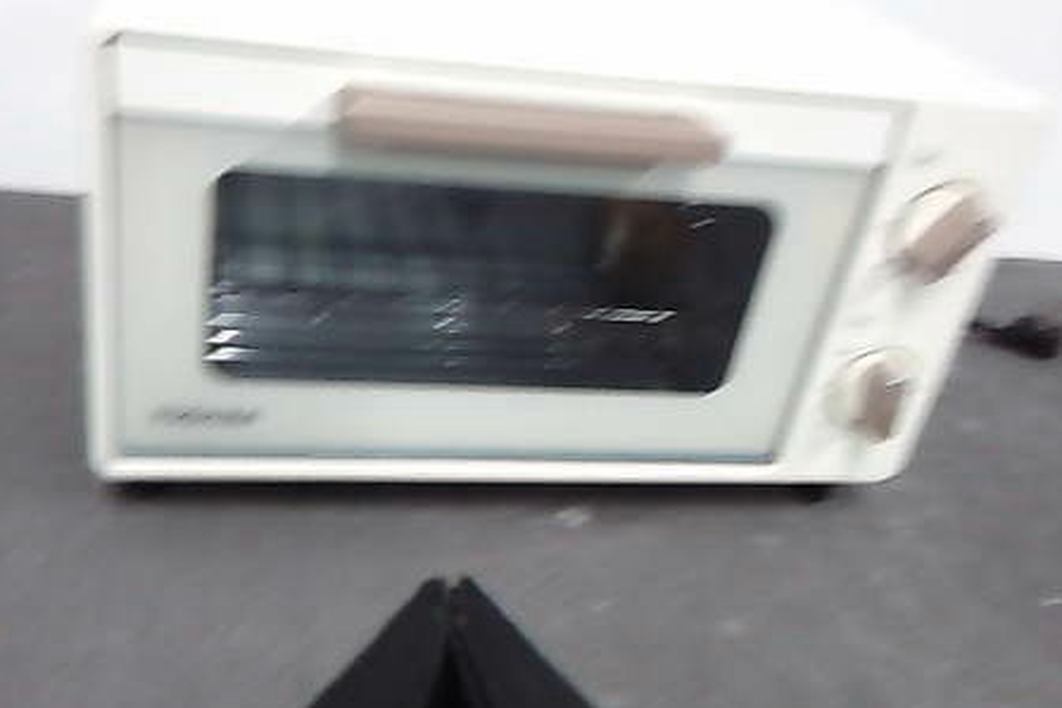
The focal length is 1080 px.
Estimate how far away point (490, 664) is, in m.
0.105
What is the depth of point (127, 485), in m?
0.476
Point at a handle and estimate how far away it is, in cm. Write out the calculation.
Pixel: (378, 117)
Edge pixels: (337, 113), (726, 146)
Span in the image = √((726 − 337)² + (146 − 113)²) = 390 px
Physical span ≈ 13.4 cm
Depth = focal length × physical span / span in the image = 1080 × 13.4 / 390 = 37.1 cm
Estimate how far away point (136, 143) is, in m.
0.362
